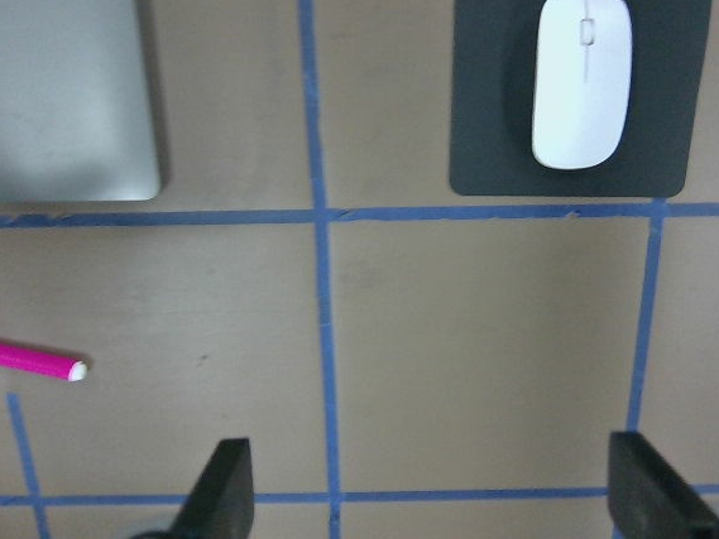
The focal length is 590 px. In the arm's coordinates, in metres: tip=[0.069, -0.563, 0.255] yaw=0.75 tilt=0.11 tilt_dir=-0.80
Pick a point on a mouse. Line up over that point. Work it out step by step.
Mouse: pixel (584, 59)
Spot straight below the gripper: (399, 235)
Offset right in the picture ≈ 0.115 m
Offset up in the picture ≈ 0.115 m
Picture right, in the arm's axes = (cos(yaw), sin(yaw)) = (cos(0.75), sin(0.75)) = (0.732, 0.682)
Picture up, in the arm's axes = (-sin(yaw), cos(yaw)) = (-0.682, 0.732)
Move = offset right * picture right + offset up * picture up = 0.115 * (0.732, 0.682) + 0.115 * (-0.682, 0.732) = (0.006, 0.163) m
Target = tip + move = (0.069, -0.563) + (0.006, 0.163) = (0.075, -0.400) m
Distance to move = sqrt(0.006^2 + 0.163^2) = 0.163 m
Lined up to begin with (within 0.02 m)? 0.163 >= 0.02, so no
